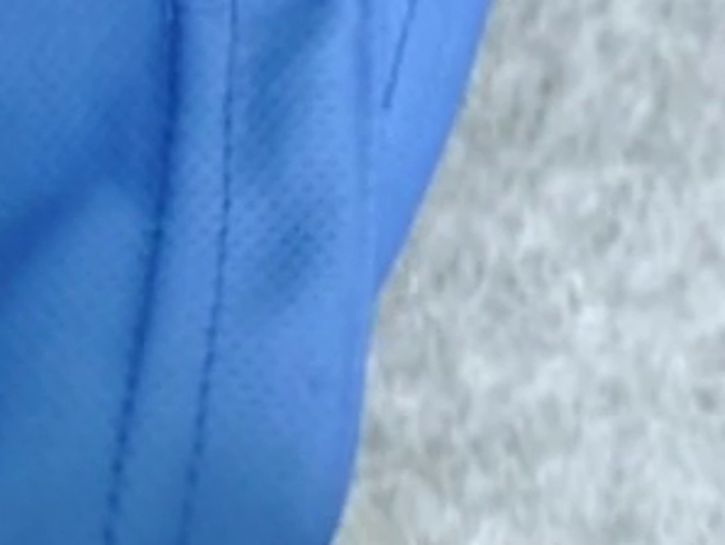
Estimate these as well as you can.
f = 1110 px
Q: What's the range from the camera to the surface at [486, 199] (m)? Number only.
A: 0.122
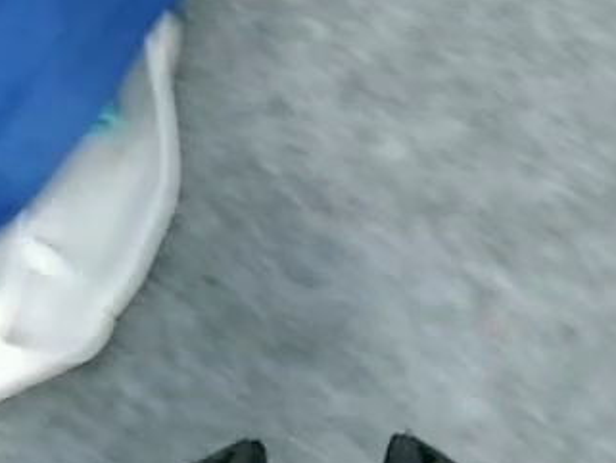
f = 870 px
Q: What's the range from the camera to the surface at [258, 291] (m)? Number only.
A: 0.193
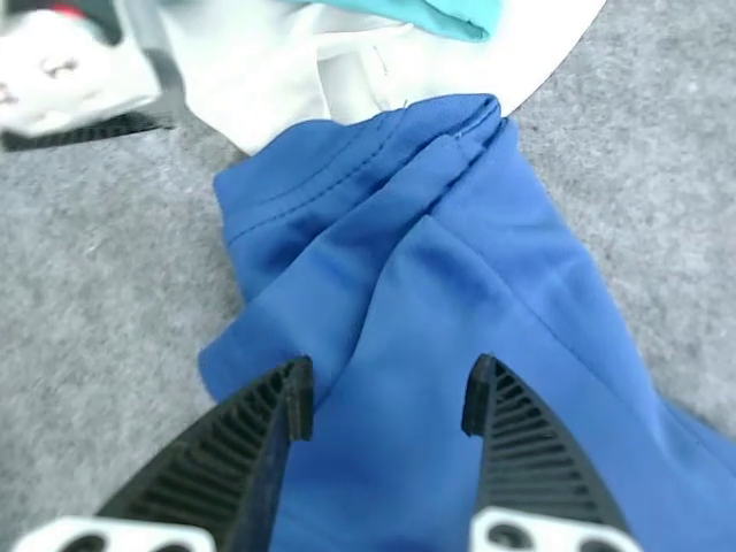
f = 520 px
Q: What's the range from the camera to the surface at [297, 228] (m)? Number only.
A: 0.158
